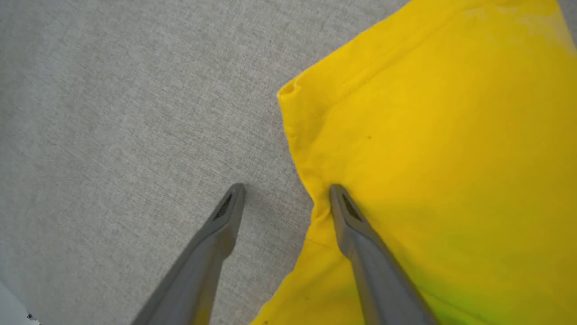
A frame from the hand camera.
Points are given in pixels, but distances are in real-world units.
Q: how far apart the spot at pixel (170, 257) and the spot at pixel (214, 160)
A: about 6 centimetres
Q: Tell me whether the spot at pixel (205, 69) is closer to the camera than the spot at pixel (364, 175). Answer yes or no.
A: no
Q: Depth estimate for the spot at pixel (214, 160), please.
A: about 12 centimetres
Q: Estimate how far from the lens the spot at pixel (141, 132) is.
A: about 12 centimetres
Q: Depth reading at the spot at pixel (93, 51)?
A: about 12 centimetres
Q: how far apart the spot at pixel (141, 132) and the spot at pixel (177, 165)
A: about 3 centimetres
